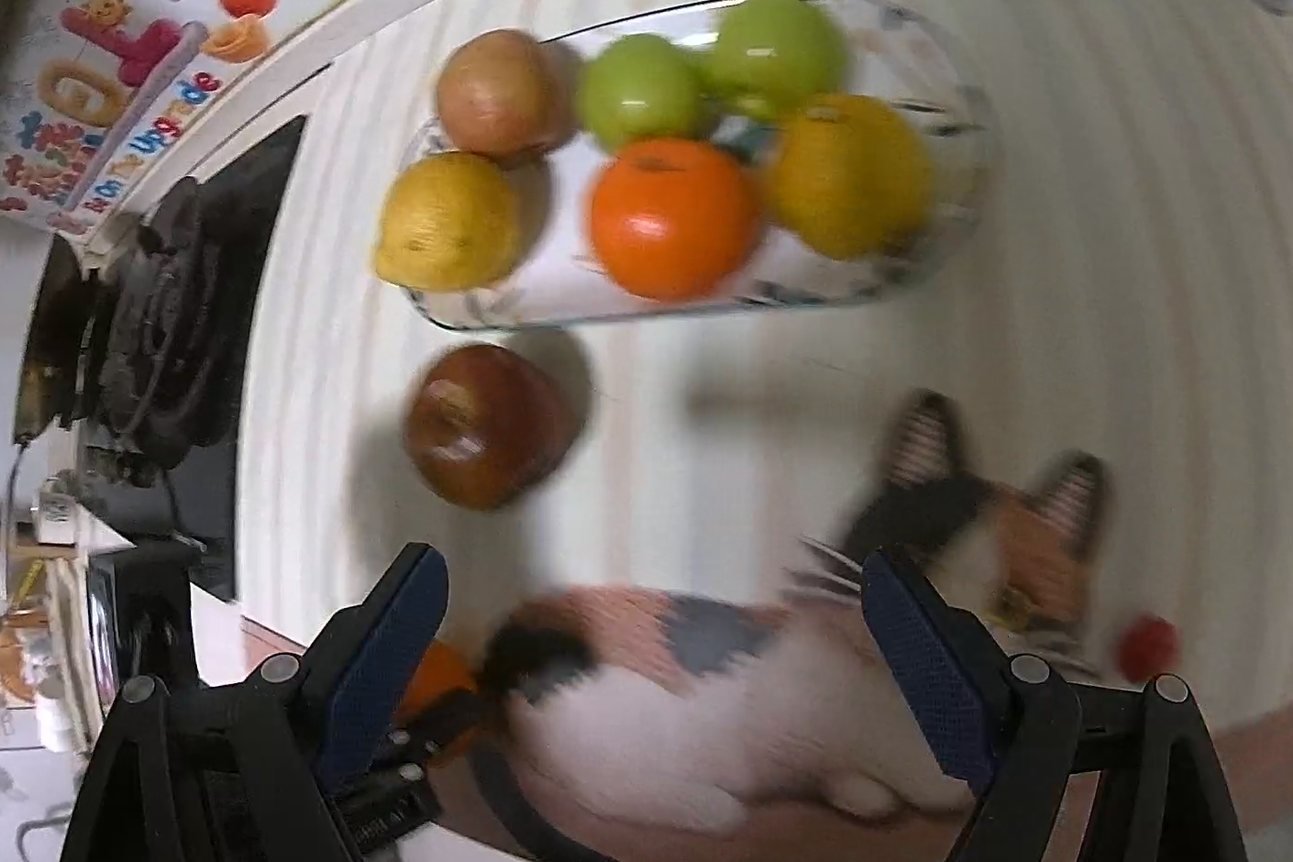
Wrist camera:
> Quick check: width of the brown apple at (490, 423)? Use a full sentence.
The real width of the brown apple at (490, 423) is roughly 6.1 cm.
> check: width of the orange at (673, 208) < 2 cm? Reply YES or NO.
NO
> How distant is the brown apple at (490, 423) from the orange at (673, 208)? Use a full sentence.
Going straight from the orange at (673, 208) to the brown apple at (490, 423) covers 9.6 cm.
